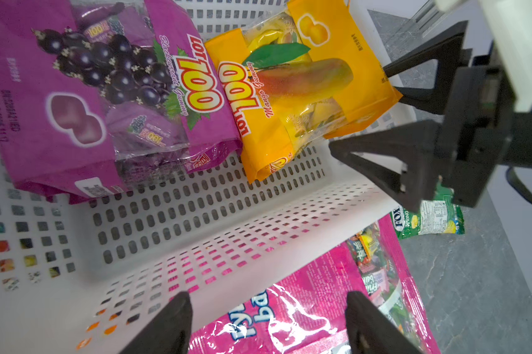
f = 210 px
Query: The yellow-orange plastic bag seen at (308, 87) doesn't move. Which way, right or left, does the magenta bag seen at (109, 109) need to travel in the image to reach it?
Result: Right.
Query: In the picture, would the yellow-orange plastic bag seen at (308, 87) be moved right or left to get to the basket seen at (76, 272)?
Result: Left.
